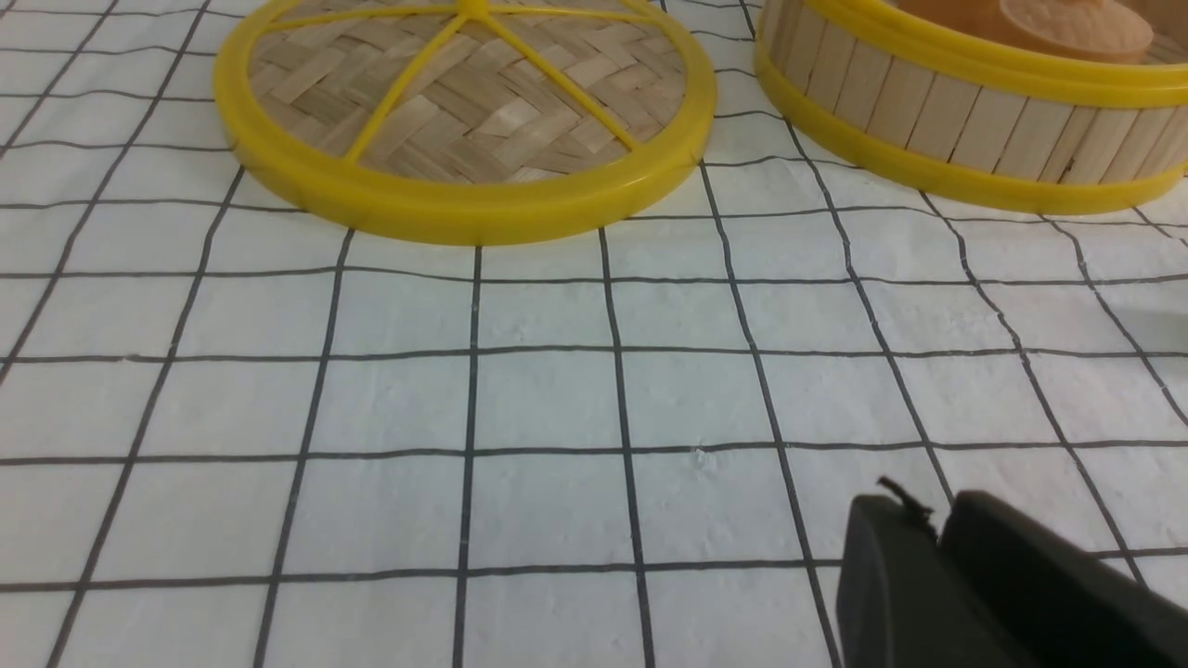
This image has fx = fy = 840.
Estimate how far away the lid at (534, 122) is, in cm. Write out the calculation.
Actual span ~ 19.8 cm
Opposite edges: (224, 122), (711, 122)
Span in pixels = 711 - 224 = 487 px
Distance = focal length * actual span / span in pixels = 840 * 19.8 / 487 = 34.2 cm
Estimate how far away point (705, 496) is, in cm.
24.5
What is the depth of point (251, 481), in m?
0.236
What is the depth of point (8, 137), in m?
0.339
